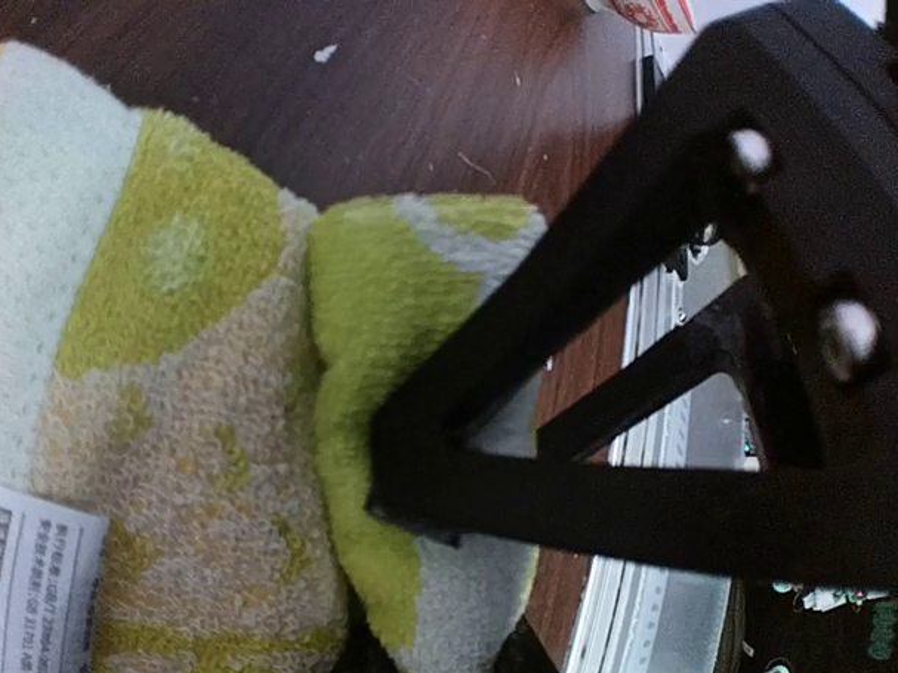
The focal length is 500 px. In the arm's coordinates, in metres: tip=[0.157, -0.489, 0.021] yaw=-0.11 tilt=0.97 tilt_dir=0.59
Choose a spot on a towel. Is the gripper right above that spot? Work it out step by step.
Towel: at (173, 340)
Spot straight below the gripper: (389, 609)
Gap right in the picture ≈ -0.055 m
Gap up in the picture ≈ 0.050 m
Picture right, in the arm's axes = (cos(yaw), sin(yaw)) = (cos(-0.11), sin(-0.11)) = (0.994, -0.110)
Picture up, in the arm's axes = (-sin(yaw), cos(yaw)) = (0.110, 0.994)
Move = gap right × picture right + gap up × picture up = -0.055 × (0.994, -0.110) + 0.050 × (0.110, 0.994) = (-0.049, 0.056) m
Goal = tip + move = (0.157, -0.489) + (-0.049, 0.056) = (0.108, -0.433) m
Length of the move = √((-0.049)² + 0.056²) = 0.074 m
Lined up (within 0.02 m)? 0.074 ≥ 0.02, so no
